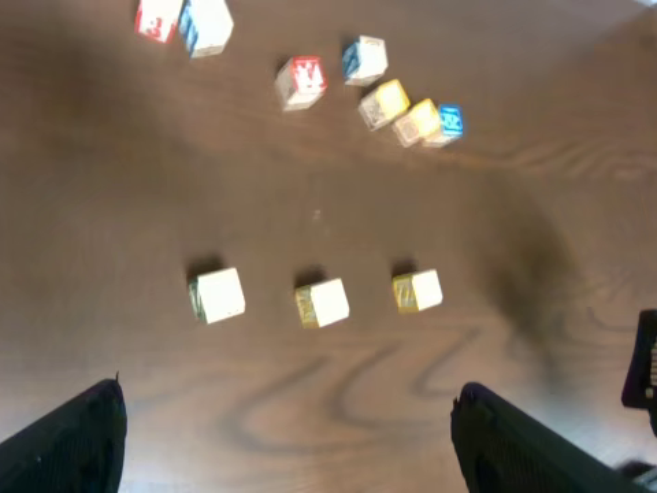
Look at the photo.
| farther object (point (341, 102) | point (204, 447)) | Point (341, 102) |
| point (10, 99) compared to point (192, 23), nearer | Point (10, 99) |
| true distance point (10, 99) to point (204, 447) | 29 centimeters |
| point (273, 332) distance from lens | 37 centimeters |
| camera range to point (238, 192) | 37 centimeters |
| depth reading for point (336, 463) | 38 centimeters |
